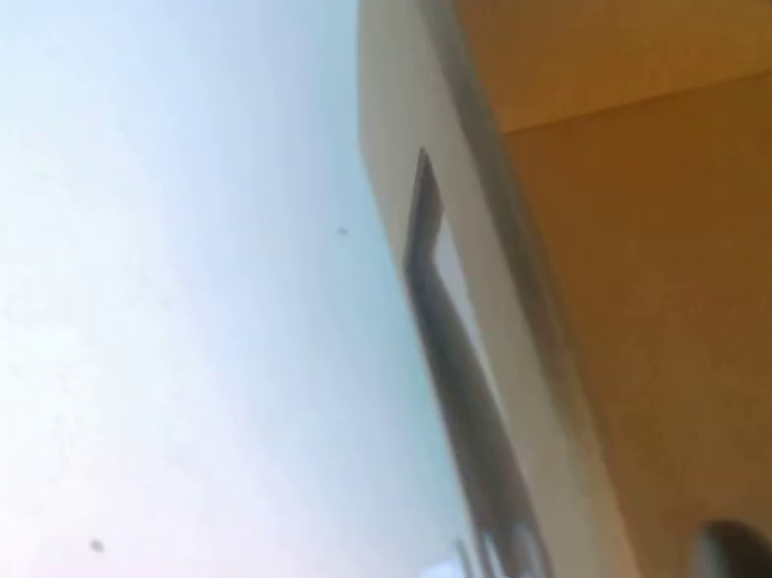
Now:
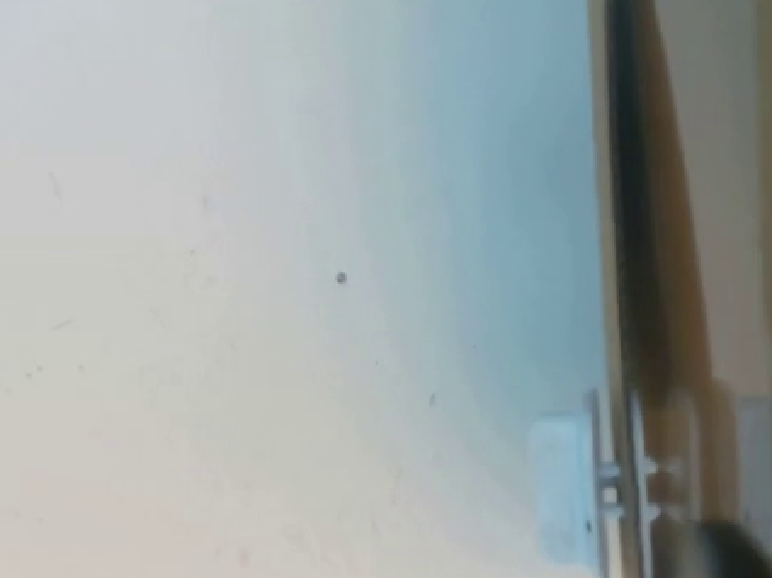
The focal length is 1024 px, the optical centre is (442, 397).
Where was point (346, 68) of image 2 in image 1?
[86, 381]
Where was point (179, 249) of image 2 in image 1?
out of view
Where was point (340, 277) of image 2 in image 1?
[103, 546]
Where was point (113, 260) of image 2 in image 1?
out of view
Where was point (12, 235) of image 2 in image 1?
out of view
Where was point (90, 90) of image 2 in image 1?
out of view
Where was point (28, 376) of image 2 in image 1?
out of view
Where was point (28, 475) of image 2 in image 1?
out of view
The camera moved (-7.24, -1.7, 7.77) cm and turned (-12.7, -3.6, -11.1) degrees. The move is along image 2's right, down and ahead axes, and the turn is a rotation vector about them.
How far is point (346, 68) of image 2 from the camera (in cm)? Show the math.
Same point in image 1: (86, 381)
Lens distortion: small
With the camera's turn undone = (86, 381) rotated by (12.7, 3.6, 11.1) degrees = (177, 89)
Shift in x = 177 - 346 = -169 px
Pixels from centre = 177 - 442 = -265 px
Depth = (focal length * move right - pixels from centre * move ahead) / shift = (1024 * (-7.24) - (-265) * 7.77) / (-169) = (-7413.76 - (-2059.05)) / (-169) = -5354.71 / (-169) = 31.7 cm
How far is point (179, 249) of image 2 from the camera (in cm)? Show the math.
Same point in image 1: out of view, so can't triangulate
Depth: about 31.3 cm
